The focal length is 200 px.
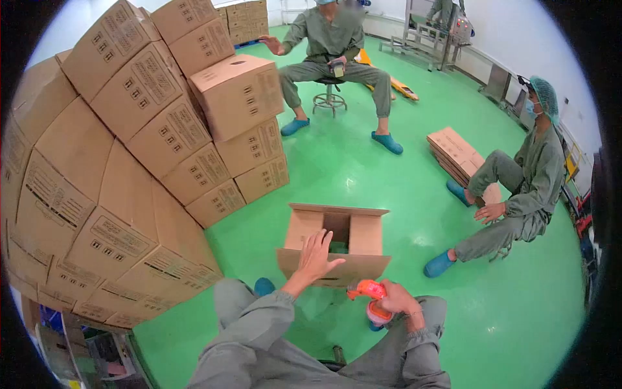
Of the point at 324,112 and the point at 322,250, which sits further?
the point at 324,112

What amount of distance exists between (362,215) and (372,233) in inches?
3.27

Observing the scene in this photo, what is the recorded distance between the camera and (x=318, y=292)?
881mm

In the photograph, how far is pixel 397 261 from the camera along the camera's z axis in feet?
3.17

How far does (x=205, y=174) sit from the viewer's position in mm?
885

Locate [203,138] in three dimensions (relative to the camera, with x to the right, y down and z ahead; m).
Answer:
(-0.424, -0.254, 0.745)

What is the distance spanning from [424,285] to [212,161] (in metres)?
1.26

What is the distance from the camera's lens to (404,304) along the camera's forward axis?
1.254ft

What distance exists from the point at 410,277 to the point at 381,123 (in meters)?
1.17

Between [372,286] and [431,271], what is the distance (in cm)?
65.6

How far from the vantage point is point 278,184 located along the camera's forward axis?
4.100 feet

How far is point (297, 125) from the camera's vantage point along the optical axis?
161.9cm

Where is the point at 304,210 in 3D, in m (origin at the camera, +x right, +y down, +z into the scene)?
(0.007, 0.045, 0.796)

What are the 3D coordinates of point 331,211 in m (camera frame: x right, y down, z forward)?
(0.110, 0.051, 0.781)

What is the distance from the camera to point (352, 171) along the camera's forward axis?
140.9 cm

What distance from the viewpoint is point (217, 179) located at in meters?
0.94

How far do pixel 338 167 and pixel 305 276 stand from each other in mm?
1076

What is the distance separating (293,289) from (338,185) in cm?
95.6

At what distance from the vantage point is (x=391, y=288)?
449 millimetres
